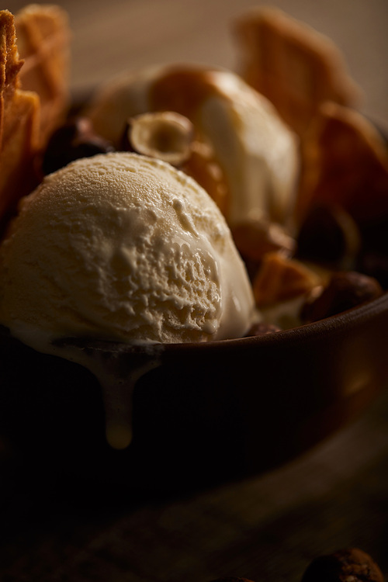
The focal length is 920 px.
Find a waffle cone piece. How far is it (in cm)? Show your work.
Location: (292, 66)
Opposite edges: (240, 18), (355, 105)
Span in the image = √((355 - 240)² + (105 - 18)²) = 144 px
Physical span ≈ 4.4 cm
Depth = focal length × physical span / span in the image = 920 × 4.4 / 144 = 28.1 cm
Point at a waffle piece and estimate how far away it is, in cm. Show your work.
Location: (46, 61)
Opposite edges: (39, 5), (44, 143)
Span in the image = √((44 - 39)² + (143 - 5)²) = 138 px
Physical span ≈ 3.4 cm
Depth = focal length × physical span / span in the image = 920 × 3.4 / 138 = 22.7 cm
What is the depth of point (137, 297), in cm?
17.6
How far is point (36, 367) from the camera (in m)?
0.170
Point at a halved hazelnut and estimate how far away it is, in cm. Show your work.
Location: (160, 136)
Opposite edges: (124, 131), (192, 141)
Span in the image = √((192 - 124)² + (141 - 131)²) = 69 px
Physical span ≈ 1.5 cm
Depth = focal length × physical span / span in the image = 920 × 1.5 / 69 = 20.0 cm
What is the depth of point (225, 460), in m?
0.184
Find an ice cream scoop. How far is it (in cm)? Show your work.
Location: (221, 135)
Opposite edges: (120, 76), (294, 188)
Span in the image = √((294 - 120)² + (188 - 76)²) = 207 px
Physical span ≈ 5.2 cm
Depth = focal length × physical span / span in the image = 920 × 5.2 / 207 = 23.1 cm
